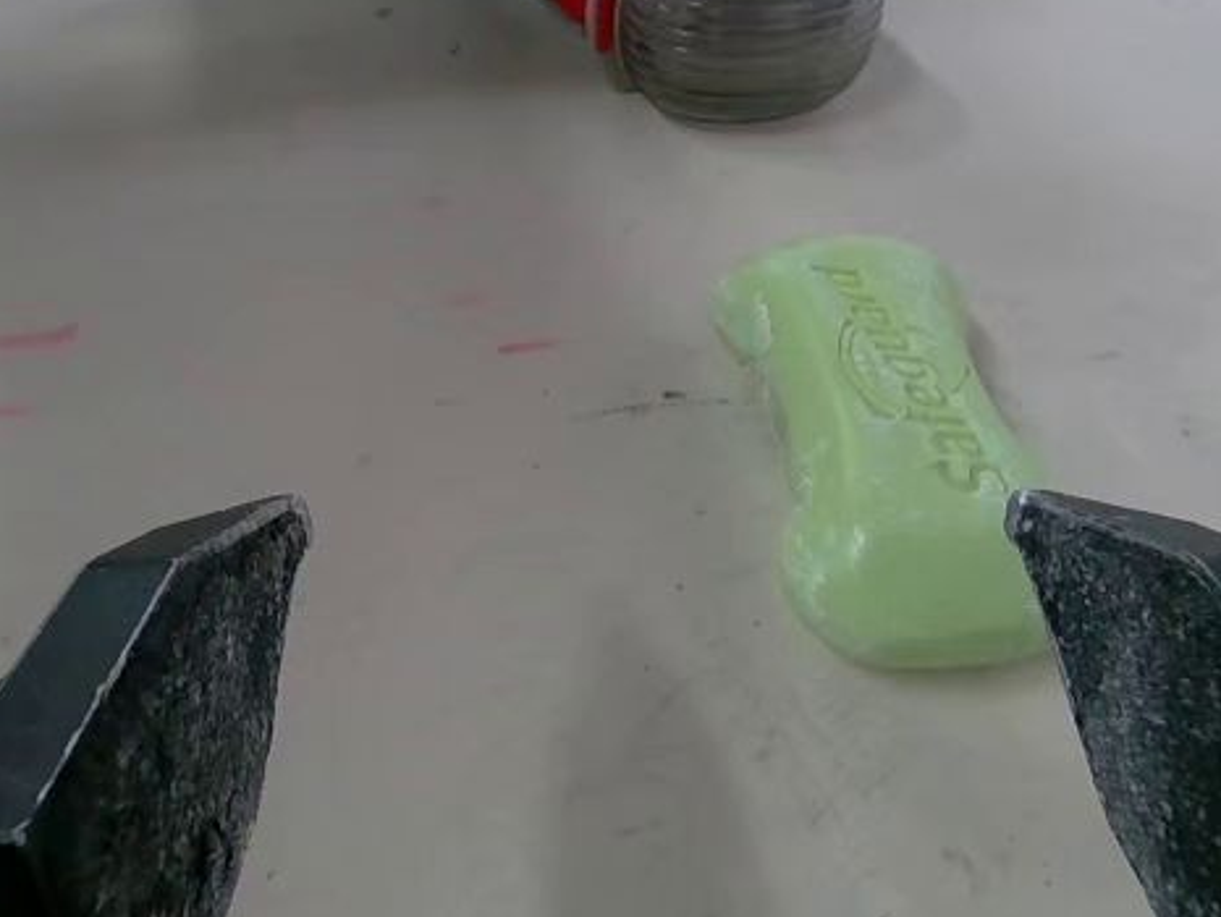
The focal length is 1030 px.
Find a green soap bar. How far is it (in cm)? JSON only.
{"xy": [902, 567], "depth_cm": 15.3}
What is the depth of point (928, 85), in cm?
29.2
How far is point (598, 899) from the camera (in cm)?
13.5
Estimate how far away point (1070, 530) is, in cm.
9.4
